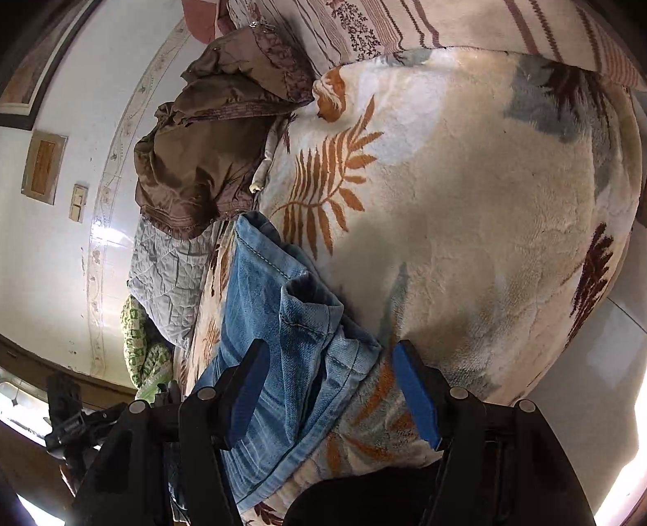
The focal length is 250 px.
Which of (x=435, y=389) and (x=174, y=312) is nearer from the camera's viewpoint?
(x=435, y=389)

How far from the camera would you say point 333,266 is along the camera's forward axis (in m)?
0.168

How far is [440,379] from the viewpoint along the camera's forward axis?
80 millimetres

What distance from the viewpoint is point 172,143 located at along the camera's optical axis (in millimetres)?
428

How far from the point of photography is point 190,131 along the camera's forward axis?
40.2 cm

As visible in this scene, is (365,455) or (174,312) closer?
(365,455)

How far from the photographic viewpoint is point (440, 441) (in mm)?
57

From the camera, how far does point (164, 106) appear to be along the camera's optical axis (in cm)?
45.3

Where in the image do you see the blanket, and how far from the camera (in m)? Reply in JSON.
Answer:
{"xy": [468, 242], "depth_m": 0.101}

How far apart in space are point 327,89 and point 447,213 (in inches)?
10.10

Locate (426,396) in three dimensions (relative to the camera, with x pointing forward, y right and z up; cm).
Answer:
(7.2, 3.5, -4.5)

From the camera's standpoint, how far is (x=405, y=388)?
92 mm

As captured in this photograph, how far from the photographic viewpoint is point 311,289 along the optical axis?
0.510 feet

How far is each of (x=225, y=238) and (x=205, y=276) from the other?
148mm

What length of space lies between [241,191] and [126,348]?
33.83 inches

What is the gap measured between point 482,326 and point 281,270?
12.9 cm

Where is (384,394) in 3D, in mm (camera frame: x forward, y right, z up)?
(118, 32, -69)

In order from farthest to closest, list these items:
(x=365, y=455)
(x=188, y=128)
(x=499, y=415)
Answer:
1. (x=188, y=128)
2. (x=365, y=455)
3. (x=499, y=415)
